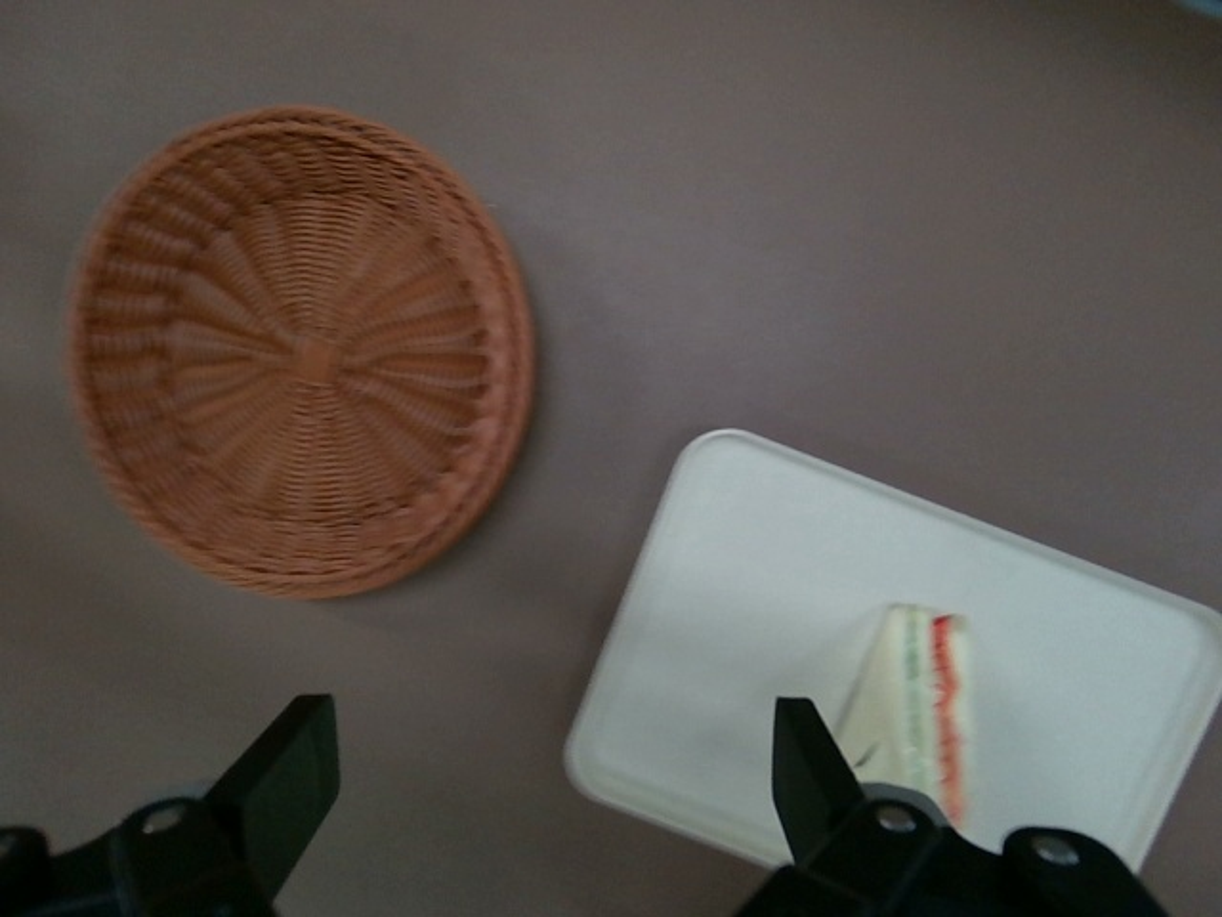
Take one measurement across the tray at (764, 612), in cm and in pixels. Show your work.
Physical size ≈ 38.3 cm
Opposite edges: (622, 598), (1169, 806)
Size in pixels = √((1169 − 622)² + (806 − 598)²) = 585 px
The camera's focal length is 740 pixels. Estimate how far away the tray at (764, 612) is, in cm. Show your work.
Depth = focal length × physical size ÷ size in pixels = 740 × 38.3 ÷ 585 = 48.4 cm
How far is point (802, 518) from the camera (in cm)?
48.6
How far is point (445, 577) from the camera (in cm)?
50.3
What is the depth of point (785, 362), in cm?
48.1
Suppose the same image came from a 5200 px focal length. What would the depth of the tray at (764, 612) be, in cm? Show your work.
Depth = focal length × physical size ÷ size in pixels = 5200 × 38.3 ÷ 585 = 340.4 cm
